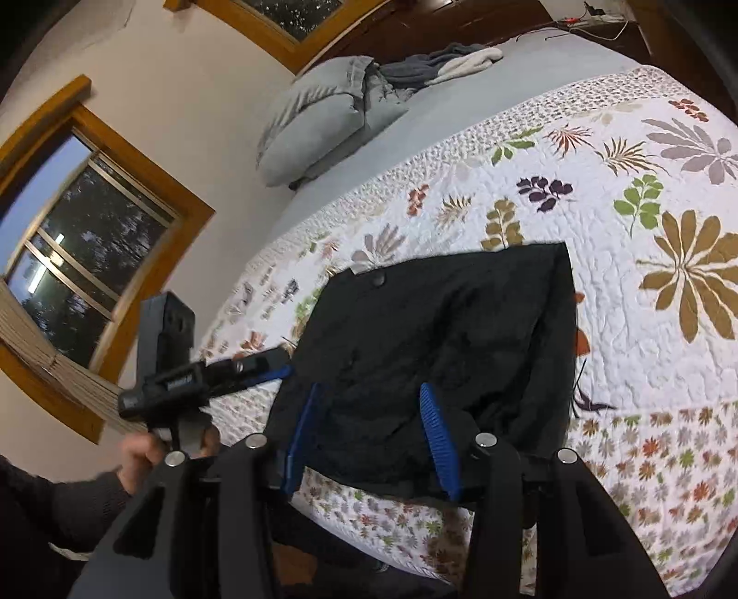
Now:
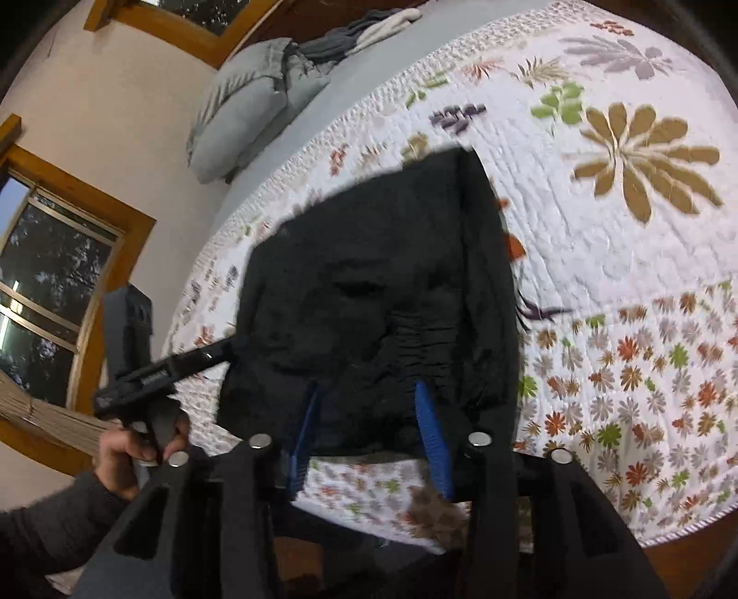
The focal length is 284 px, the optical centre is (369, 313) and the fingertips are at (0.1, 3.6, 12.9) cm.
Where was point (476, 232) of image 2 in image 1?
[554, 322]
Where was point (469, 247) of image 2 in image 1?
[543, 333]
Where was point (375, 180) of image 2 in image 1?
[477, 255]
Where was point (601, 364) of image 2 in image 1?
[627, 456]
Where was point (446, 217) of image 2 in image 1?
[531, 303]
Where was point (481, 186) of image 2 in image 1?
[567, 282]
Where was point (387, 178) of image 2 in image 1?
[489, 257]
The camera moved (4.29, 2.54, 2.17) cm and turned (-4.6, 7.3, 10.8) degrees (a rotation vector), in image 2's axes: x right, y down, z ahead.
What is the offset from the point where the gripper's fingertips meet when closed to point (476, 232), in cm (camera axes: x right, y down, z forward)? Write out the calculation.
Match in image 1: (554, 322)
Lens distortion: too large to triangulate
Estimated depth: about 16.6 cm
Right of the camera: about 6.8 cm
Down from the camera: about -5.2 cm
Offset = (right, down, depth) - fingertips = (6.8, -5.2, 16.6) - (0.1, 3.6, 12.9) = (6.7, -8.8, 3.7) cm
If I closed now, would that point be between the fingertips? no
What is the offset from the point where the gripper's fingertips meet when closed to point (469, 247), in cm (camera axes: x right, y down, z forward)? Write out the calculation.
Match in image 1: (543, 333)
Lens distortion: too large to triangulate
Estimated depth: about 16.5 cm
Right of the camera: about 6.2 cm
Down from the camera: about -4.1 cm
Offset = (right, down, depth) - fingertips = (6.2, -4.1, 16.5) - (0.1, 3.6, 12.9) = (6.1, -7.7, 3.6) cm
If I closed now, would that point be between the fingertips? no
